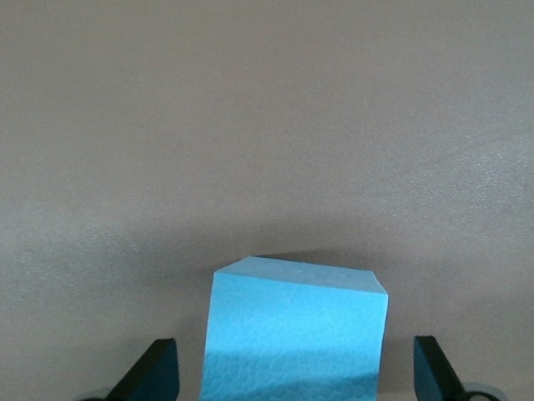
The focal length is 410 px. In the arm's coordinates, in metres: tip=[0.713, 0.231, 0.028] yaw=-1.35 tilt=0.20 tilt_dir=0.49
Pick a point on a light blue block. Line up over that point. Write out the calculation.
Light blue block: at (295, 329)
Where the gripper would land: (296, 345)
Error right in the image ≈ 0.003 m
Error up in the image ≈ 0.013 m
Image right, in the arm's axes = (cos(yaw), sin(yaw)) = (cos(-1.35), sin(-1.35)) = (0.219, -0.976)
Image up, in the arm's axes = (-sin(yaw), cos(yaw)) = (0.976, 0.219)
Move = error right * image right + error up * image up = 0.003 * (0.219, -0.976) + 0.013 * (0.976, 0.219) = (0.013, 0.000) m
Goal = tip + move = (0.713, 0.231) + (0.013, 0.000) = (0.726, 0.231) m
Distance to move = sqrt(0.013^2 + 0.000^2) = 0.013 m
Lined up to begin with (within 0.02 m)? 0.013 < 0.02, so yes
